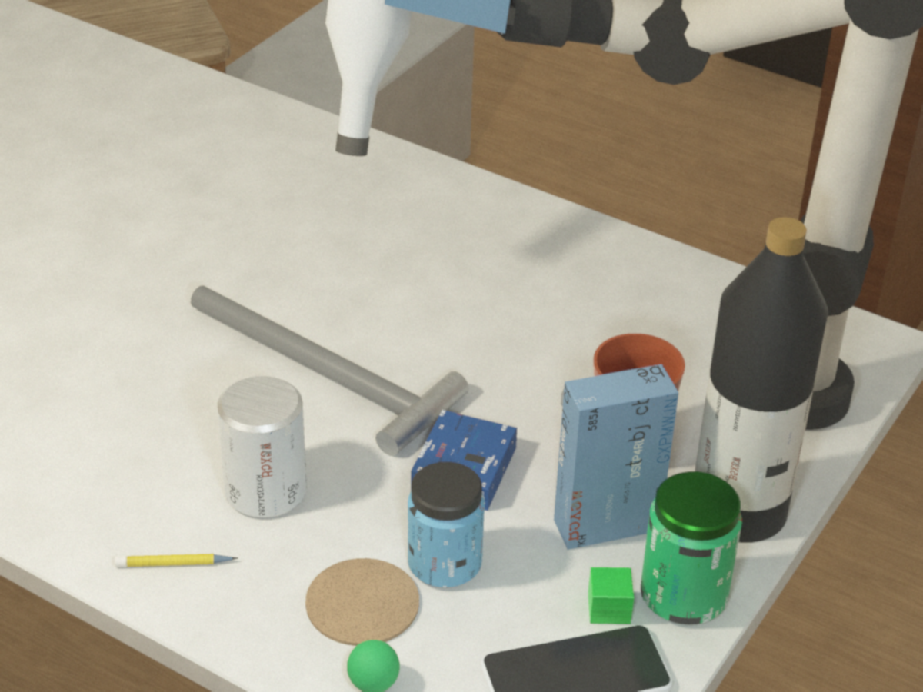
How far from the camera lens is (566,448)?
1489 mm

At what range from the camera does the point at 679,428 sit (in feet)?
5.462

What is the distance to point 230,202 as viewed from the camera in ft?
6.350

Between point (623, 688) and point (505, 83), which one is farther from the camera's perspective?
point (505, 83)

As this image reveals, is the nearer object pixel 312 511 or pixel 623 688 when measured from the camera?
pixel 623 688

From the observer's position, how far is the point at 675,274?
1852 millimetres

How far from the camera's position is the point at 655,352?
1603 millimetres

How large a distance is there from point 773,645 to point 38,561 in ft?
4.771

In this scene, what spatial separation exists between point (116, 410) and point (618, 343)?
0.481 m

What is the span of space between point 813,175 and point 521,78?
1.235m

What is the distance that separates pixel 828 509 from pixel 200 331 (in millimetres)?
640

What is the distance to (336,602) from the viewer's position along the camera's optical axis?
1480mm

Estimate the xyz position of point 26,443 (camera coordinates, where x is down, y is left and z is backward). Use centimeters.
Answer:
(9.1, 40.5, -162.8)

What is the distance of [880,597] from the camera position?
108.22 inches

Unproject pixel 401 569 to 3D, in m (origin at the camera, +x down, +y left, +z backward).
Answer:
(0.193, 0.051, -1.511)

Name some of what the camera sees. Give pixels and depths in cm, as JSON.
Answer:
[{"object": "block", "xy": [611, 595], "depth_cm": 145.2}, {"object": "coaster", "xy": [361, 601], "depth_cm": 148.1}]

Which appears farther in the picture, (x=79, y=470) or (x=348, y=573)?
(x=79, y=470)

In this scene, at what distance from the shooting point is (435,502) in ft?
4.737
